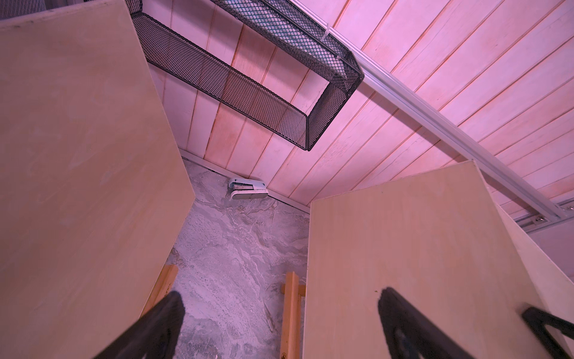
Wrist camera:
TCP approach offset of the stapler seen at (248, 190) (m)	0.389
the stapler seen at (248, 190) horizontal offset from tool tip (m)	left 0.085
